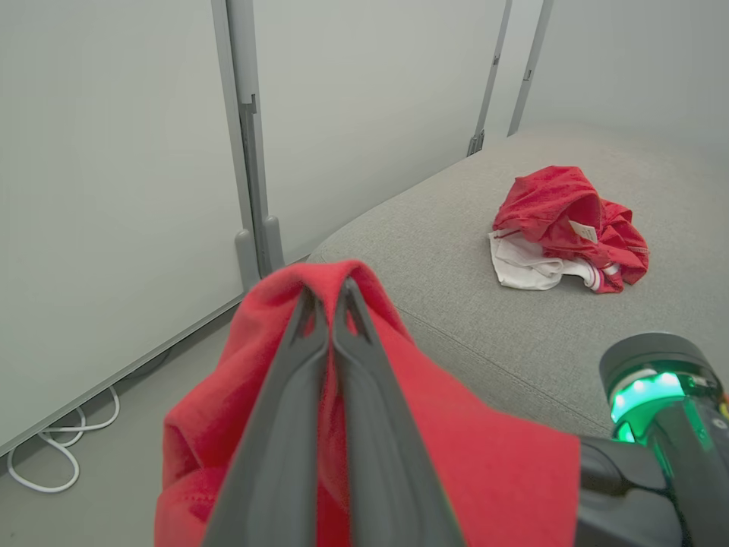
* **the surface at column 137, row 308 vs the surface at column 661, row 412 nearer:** The surface at column 661, row 412
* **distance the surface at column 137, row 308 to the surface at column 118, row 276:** 0.080m
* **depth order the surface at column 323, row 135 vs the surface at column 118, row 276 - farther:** The surface at column 323, row 135
